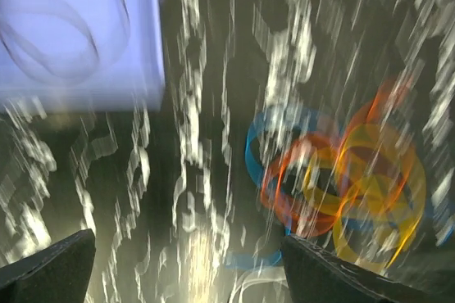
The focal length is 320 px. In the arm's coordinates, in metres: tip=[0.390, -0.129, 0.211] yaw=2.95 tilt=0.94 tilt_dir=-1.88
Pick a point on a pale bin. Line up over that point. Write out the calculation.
Pale bin: at (53, 90)
Where the gripper would land: (161, 228)
Gap right in the image ≈ -0.102 m
Gap up in the image ≈ 0.123 m
Image right, in the arm's axes = (cos(yaw), sin(yaw)) = (cos(2.95), sin(2.95)) = (-0.982, 0.190)
Image up, in the arm's axes = (-sin(yaw), cos(yaw)) = (-0.190, -0.982)
Move = gap right × image right + gap up × image up = -0.102 × (-0.982, 0.190) + 0.123 × (-0.190, -0.982) = (0.077, -0.140) m
New position = tip + move = (0.390, -0.129) + (0.077, -0.140) = (0.467, -0.269) m
Length of the move = √(0.077² + (-0.140)²) = 0.160 m
Lined up already (within 0.02 m)? 0.160 ≥ 0.02, so no
